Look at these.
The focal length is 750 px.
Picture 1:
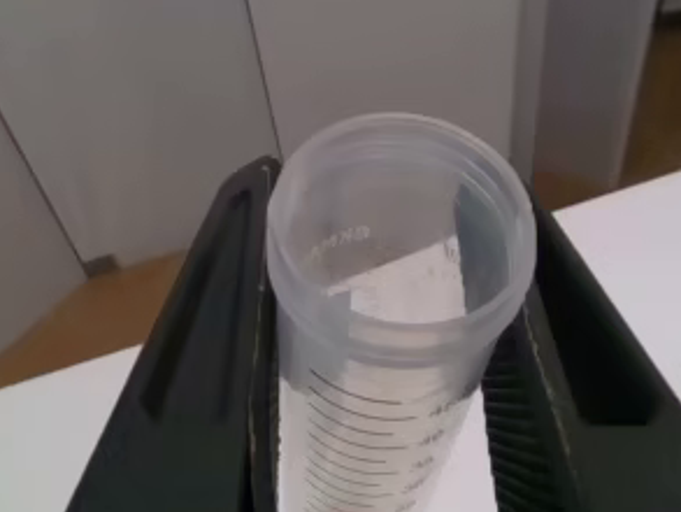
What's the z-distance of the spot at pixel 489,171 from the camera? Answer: Depth: 0.3 feet.
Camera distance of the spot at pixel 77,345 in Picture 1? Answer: The spot at pixel 77,345 in Picture 1 sits about 4.2 feet away.
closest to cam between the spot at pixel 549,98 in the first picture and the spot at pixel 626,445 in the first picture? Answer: Should be the spot at pixel 626,445 in the first picture.
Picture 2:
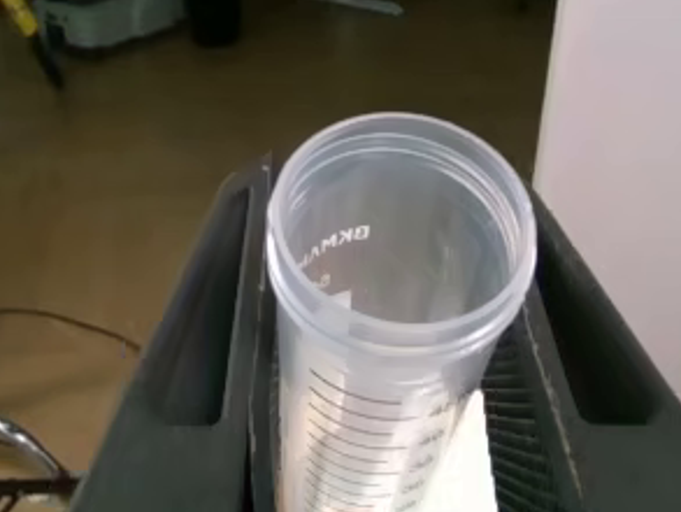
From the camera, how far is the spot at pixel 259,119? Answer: Approximately 7.7 feet.
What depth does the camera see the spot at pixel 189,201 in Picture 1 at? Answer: Estimated at 4.2 feet.
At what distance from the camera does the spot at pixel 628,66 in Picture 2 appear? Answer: About 2.8 feet.
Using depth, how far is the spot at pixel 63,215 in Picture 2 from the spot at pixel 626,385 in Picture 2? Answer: Around 6.6 feet, point to point.
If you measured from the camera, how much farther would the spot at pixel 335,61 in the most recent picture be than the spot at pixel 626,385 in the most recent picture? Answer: Roughly 8.5 feet.
